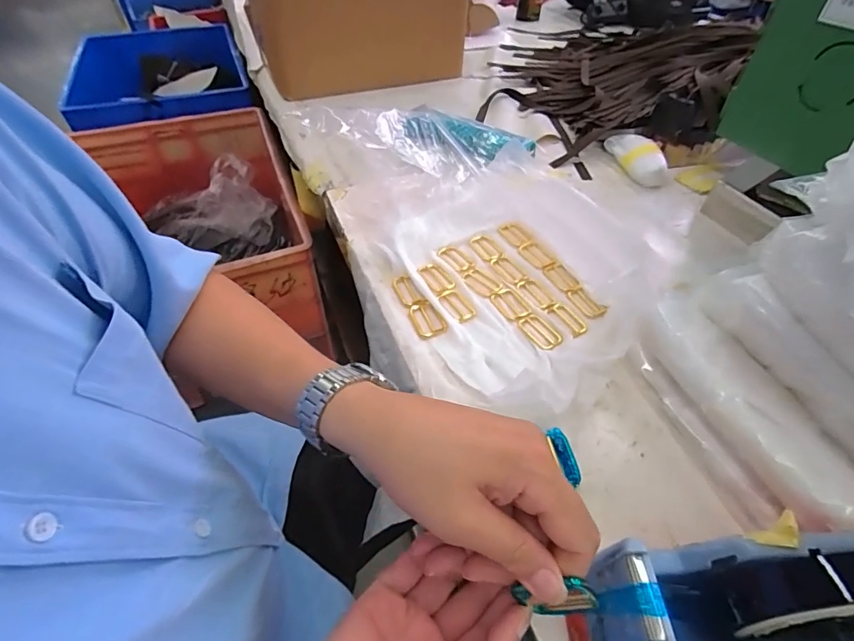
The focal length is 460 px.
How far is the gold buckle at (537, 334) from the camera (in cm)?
46.9
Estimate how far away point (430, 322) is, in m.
0.474
